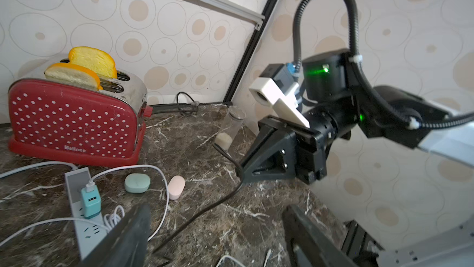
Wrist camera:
Question: Compute the left/right, up/down and forward/back components of the move to the power strip, in the hand frame. Use metres.
Answer: It's 0.229 metres left, 0.256 metres down and 0.141 metres forward.

Question: How much does the wrist need to advance for the fingertips to be even with the teal charger in metres?
Answer: 0.171 metres forward.

Question: Should the end effector go left or right so it's aligned with the teal charger?
Answer: Going by the photo, left.

